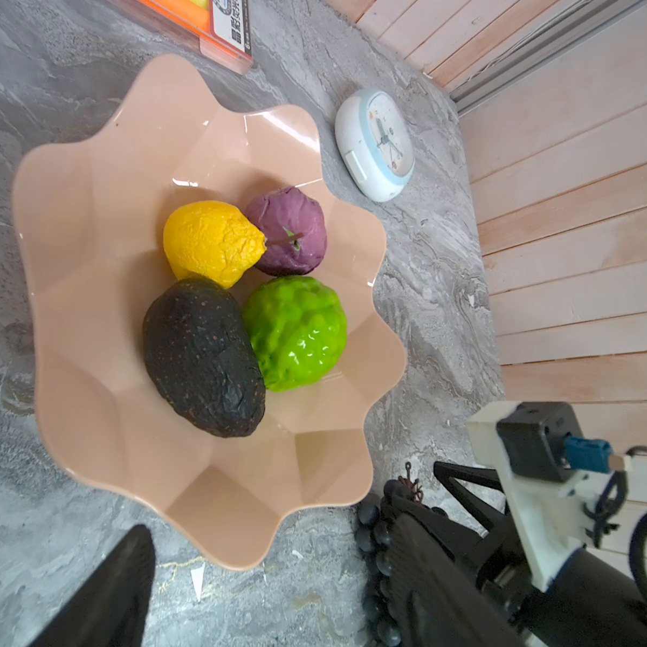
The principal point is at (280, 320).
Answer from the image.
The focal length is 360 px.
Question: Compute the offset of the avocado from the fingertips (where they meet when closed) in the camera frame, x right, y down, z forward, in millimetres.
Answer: (-35, -38, 88)

